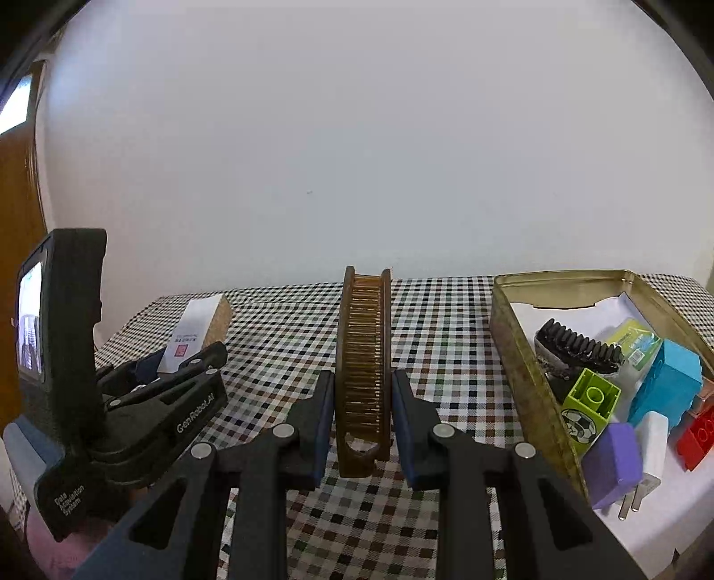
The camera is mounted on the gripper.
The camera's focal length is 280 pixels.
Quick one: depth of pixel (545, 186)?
0.235 meters

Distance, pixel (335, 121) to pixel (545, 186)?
0.246 meters

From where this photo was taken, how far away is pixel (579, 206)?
0.231 meters

